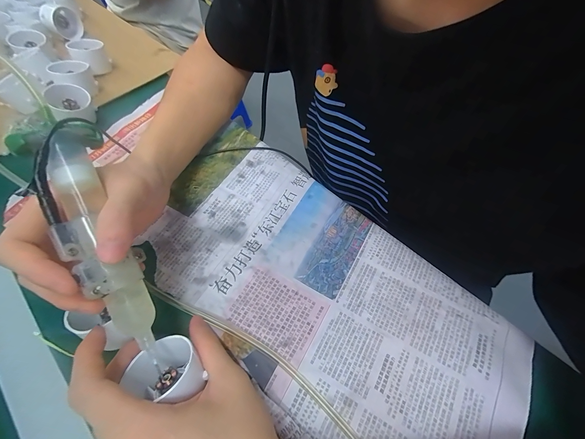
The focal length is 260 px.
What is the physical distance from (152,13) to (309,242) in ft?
3.155

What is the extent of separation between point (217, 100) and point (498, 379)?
403mm

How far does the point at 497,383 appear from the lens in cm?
20.7

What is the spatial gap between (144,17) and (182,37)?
13.0cm

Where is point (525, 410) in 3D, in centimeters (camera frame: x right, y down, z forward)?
(18.0, 14.8, 19.9)

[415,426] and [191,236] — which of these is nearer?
[415,426]

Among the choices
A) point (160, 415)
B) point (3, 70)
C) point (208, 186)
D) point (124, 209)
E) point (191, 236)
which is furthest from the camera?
point (3, 70)

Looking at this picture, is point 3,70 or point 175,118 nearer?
point 175,118

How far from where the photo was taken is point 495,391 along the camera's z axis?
204mm

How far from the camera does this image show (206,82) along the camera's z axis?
32.2cm

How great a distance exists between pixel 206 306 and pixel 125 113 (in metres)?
0.327

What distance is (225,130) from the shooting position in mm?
365

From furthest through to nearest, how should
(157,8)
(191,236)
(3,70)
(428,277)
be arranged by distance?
(157,8) > (3,70) > (191,236) > (428,277)

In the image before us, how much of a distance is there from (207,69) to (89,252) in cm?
26.7

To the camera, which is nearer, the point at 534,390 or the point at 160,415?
the point at 160,415

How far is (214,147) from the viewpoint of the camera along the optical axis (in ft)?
1.145

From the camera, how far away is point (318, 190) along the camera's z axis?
0.309 m

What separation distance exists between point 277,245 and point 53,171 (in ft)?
0.609

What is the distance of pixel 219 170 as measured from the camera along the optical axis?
0.326 meters

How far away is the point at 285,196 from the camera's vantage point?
1.001 ft

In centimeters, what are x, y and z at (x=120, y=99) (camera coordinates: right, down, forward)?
(-26.4, -18.4, 39.4)

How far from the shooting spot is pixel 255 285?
25.3 cm

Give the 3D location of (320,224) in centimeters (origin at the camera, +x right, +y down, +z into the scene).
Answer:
(3.1, 0.5, 28.6)
